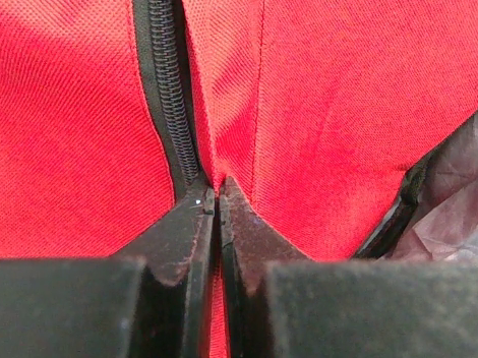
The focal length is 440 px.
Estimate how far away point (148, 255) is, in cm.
7.9
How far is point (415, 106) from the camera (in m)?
0.224
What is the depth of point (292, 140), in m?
0.210
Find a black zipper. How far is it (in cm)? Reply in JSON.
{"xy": [160, 23], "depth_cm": 13.7}
